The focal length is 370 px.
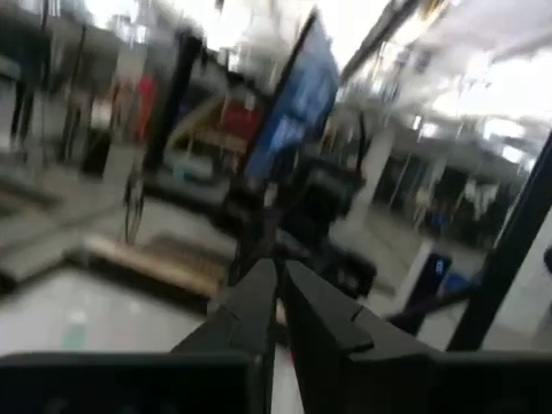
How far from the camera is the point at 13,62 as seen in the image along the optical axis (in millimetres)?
3482

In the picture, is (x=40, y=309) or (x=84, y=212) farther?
(x=84, y=212)

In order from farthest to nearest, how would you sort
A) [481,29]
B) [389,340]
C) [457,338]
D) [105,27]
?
[105,27] > [481,29] > [457,338] > [389,340]

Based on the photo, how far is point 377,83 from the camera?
347.7 cm

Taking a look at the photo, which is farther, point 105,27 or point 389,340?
point 105,27

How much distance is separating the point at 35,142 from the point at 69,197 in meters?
1.00

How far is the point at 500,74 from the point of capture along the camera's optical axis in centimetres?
318.8

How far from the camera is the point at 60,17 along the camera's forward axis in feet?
11.57

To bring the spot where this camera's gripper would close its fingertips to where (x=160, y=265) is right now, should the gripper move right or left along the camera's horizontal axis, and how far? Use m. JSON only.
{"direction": "left", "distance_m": 0.254}

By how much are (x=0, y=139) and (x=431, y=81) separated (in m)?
4.26

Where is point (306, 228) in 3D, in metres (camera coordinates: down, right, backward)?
(0.024, 0.033, -0.420)

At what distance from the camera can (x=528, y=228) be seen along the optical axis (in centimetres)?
52.1

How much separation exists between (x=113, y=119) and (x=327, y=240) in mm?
3931

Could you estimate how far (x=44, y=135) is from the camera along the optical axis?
12.524 ft

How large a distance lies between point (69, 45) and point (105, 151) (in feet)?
3.61

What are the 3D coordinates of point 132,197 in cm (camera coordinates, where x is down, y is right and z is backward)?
(-2.7, -40.2, -101.4)

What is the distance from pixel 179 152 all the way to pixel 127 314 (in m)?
0.66

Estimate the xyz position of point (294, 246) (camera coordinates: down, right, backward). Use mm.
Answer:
(43, 19, -404)

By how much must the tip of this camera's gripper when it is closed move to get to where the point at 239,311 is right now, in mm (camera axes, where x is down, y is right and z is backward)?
(0, -9, 38)

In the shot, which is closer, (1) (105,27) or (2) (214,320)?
(2) (214,320)

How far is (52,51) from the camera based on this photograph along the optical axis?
3606mm

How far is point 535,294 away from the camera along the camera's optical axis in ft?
9.71

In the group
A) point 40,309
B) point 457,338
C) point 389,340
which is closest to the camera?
point 389,340

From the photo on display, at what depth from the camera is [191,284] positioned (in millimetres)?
752

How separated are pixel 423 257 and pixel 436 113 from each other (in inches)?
82.48

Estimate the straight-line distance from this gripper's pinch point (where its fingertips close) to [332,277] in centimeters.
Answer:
30.3

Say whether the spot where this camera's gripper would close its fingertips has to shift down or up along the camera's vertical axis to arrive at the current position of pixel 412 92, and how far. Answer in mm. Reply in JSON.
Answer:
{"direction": "up", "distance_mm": 1061}
